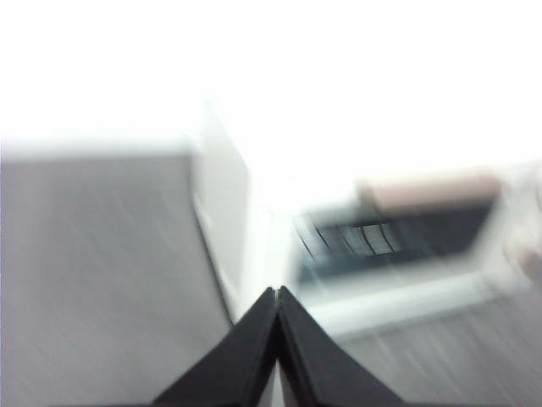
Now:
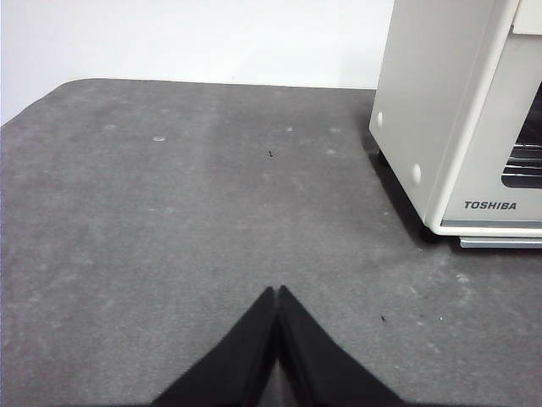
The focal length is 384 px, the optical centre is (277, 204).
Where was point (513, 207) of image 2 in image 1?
hidden
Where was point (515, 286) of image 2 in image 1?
hidden
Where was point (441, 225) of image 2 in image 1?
hidden
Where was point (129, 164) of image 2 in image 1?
out of view
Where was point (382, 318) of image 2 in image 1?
out of view
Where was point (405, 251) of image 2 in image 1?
hidden
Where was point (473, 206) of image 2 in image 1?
hidden
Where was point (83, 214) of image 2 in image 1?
out of view
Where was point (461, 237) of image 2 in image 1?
hidden
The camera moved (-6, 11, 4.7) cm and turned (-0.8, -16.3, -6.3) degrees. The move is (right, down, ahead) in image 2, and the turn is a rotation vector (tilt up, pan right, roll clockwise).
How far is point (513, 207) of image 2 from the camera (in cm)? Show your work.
In image 1: hidden, so can't triangulate
Depth by eye ≈ 29.9 cm
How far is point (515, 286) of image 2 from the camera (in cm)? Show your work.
In image 1: hidden, so can't triangulate
Depth by eye ≈ 30.1 cm
